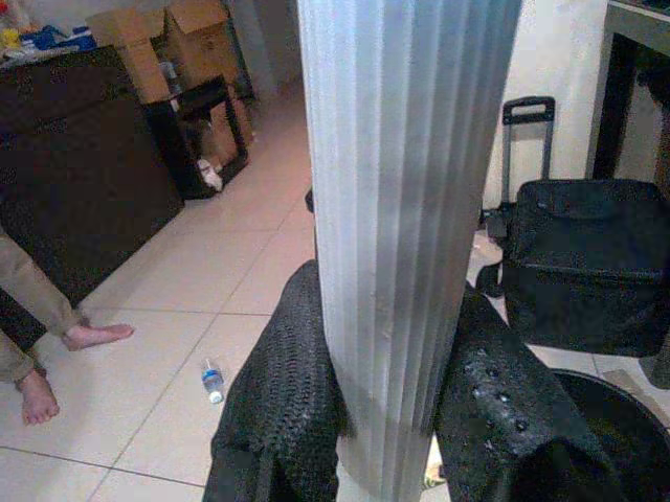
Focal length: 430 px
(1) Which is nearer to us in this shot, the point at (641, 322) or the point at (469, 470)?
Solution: point at (469, 470)
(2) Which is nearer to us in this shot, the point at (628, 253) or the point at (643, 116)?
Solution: point at (628, 253)
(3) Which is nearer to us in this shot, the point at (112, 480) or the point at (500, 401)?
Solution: point at (500, 401)
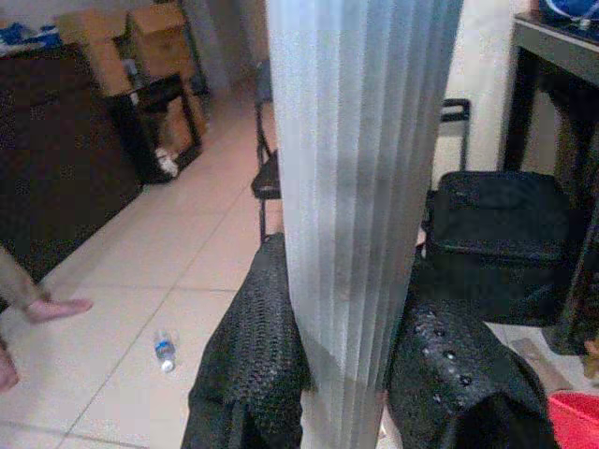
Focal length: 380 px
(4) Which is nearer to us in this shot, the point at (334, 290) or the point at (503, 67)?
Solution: point at (334, 290)
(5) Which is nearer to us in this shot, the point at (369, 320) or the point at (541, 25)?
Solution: point at (369, 320)
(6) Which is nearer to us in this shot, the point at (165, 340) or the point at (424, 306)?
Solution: point at (424, 306)
